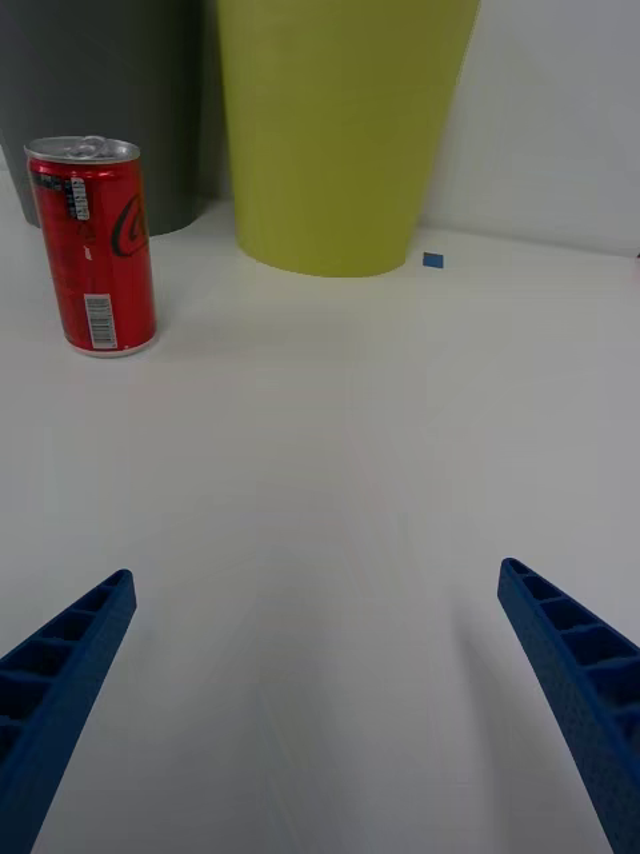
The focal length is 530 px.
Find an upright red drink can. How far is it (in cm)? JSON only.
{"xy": [95, 248], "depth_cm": 25.5}
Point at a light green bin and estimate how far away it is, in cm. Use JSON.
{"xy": [340, 126], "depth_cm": 35.2}
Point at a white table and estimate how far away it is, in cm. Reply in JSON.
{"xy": [332, 481], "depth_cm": 23.9}
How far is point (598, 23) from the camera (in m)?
0.434
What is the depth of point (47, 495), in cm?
21.4
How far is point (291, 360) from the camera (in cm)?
31.8
